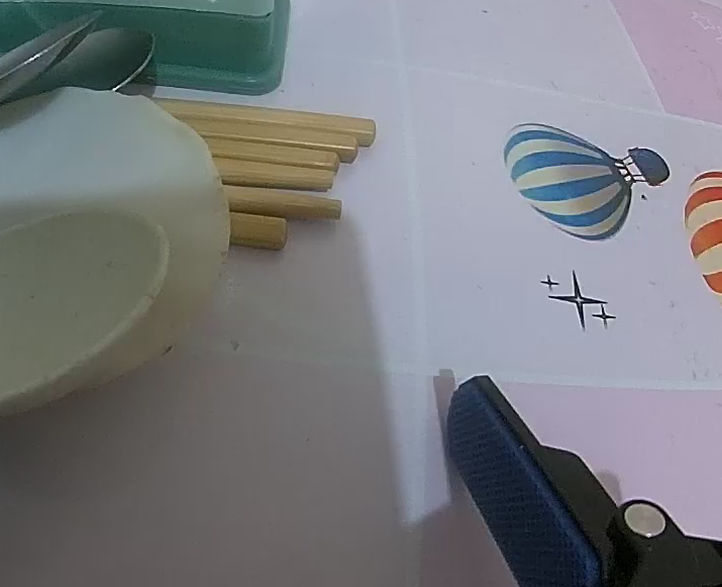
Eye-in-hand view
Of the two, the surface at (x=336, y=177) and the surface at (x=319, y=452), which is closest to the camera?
surface at (x=319, y=452)
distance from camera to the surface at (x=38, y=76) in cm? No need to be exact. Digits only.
12
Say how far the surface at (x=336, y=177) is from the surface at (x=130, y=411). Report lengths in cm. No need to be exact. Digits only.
8
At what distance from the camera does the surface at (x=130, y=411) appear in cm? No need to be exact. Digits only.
11
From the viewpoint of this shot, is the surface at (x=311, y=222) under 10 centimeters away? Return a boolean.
false
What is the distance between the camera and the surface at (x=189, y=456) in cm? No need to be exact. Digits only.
11
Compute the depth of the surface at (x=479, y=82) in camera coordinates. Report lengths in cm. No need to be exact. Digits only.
18
